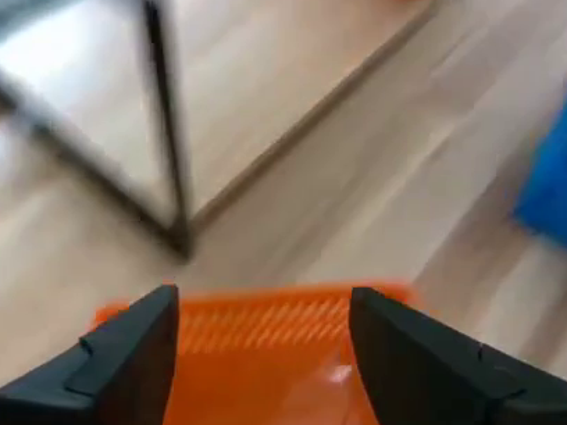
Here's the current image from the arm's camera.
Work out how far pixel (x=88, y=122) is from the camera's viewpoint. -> 27.4 centimeters.
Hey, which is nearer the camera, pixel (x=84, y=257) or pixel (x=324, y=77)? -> Pixel (x=84, y=257).
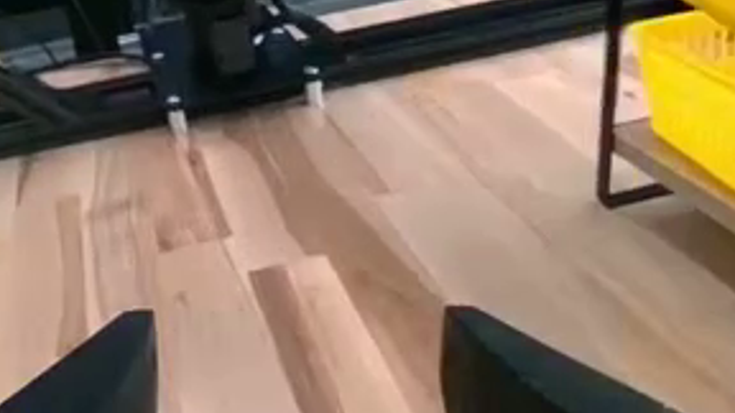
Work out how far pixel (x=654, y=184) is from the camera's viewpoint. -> 48.6 centimeters.
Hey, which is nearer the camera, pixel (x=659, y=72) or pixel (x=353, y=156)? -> Pixel (x=659, y=72).
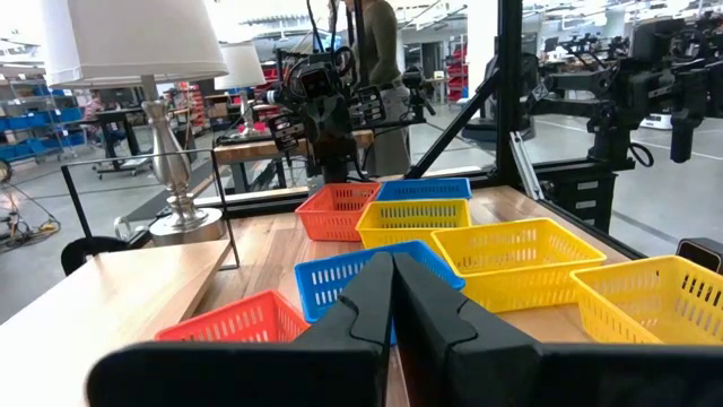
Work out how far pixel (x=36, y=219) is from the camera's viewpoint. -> 362.8 centimeters.
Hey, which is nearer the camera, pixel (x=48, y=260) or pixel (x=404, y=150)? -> Pixel (x=404, y=150).
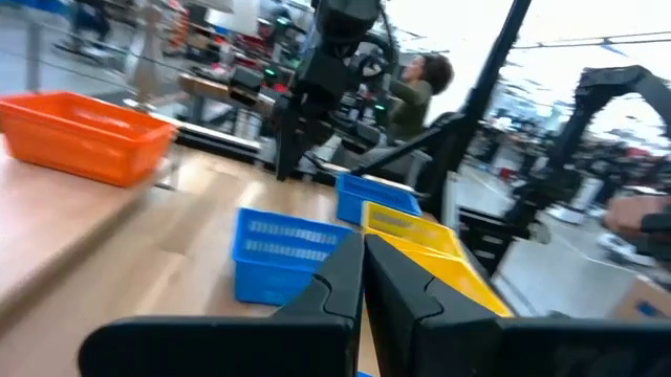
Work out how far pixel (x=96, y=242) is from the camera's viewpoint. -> 36.4 centimeters.
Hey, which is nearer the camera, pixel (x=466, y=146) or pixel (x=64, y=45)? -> Pixel (x=466, y=146).
